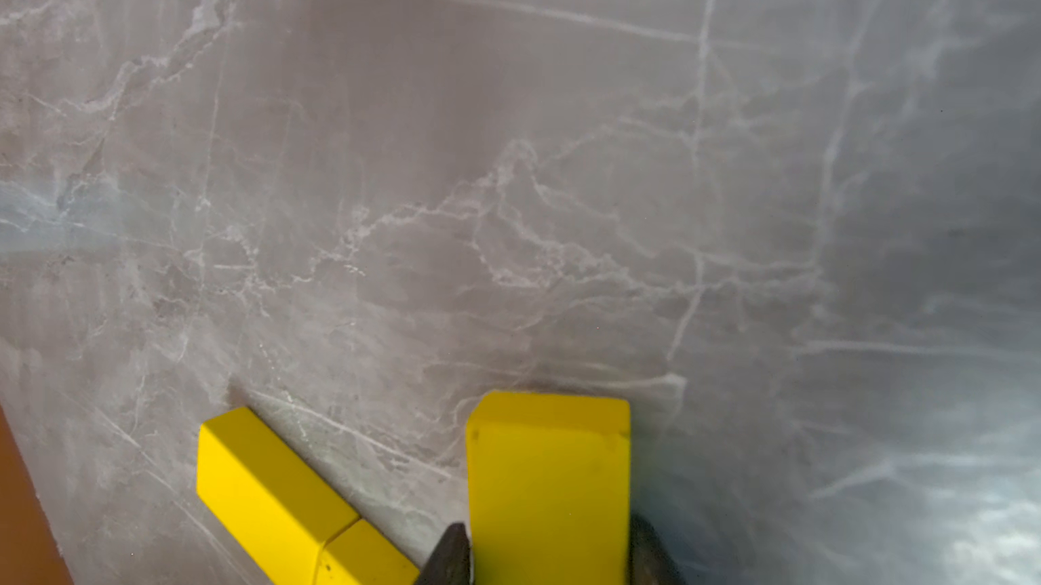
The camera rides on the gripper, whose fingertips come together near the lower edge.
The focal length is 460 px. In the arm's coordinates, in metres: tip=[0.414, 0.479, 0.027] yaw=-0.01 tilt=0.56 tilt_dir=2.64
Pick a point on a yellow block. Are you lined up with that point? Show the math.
Yellow block: pixel (548, 446)
Spot straight below the gripper: (553, 549)
Error right in the image ≈ 0.002 m
Error up in the image ≈ 0.026 m
Image right, in the arm's axes = (cos(yaw), sin(yaw)) = (cos(-0.01), sin(-0.01)) = (1.000, -0.010)
Image up, in the arm's axes = (-sin(yaw), cos(yaw)) = (0.010, 1.000)
Move = error right × image right + error up × image up = 0.002 × (1.000, -0.010) + 0.026 × (0.010, 1.000) = (0.002, 0.026) m
Target = tip + move = (0.414, 0.479) + (0.002, 0.026) = (0.416, 0.505) m
Distance to move = √(0.002² + 0.026²) = 0.026 m
Lined up (within 0.02 m)? 0.026 ≥ 0.02, so no
